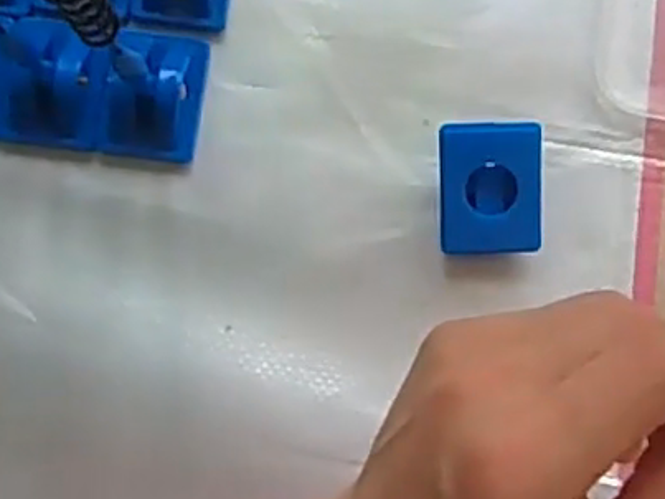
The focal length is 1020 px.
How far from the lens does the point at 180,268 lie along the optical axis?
1.167ft

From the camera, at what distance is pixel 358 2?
0.368 metres

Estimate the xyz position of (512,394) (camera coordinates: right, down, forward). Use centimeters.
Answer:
(4.3, 3.4, 24.1)

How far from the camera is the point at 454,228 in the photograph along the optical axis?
1.133 feet

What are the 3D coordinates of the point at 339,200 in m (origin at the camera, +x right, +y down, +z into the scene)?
(0.002, -0.017, 0.358)

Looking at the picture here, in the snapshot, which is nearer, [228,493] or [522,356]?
[522,356]

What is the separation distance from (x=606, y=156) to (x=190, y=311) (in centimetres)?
15.6

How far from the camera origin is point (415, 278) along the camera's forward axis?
357 millimetres

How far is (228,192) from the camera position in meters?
0.359

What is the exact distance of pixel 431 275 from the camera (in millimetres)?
357

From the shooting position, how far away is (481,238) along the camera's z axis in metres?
0.346

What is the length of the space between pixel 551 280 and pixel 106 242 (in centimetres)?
15.6

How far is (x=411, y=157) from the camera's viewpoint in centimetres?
35.9

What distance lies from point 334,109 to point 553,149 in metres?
0.079

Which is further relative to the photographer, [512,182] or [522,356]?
[512,182]

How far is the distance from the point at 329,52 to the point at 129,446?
0.152 meters

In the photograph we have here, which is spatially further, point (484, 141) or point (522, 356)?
point (484, 141)

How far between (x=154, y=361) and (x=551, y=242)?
143 mm

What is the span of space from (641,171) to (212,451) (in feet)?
0.584

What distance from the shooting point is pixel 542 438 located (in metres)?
0.232

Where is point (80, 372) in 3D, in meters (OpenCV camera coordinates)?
(-0.085, 0.041, 0.349)
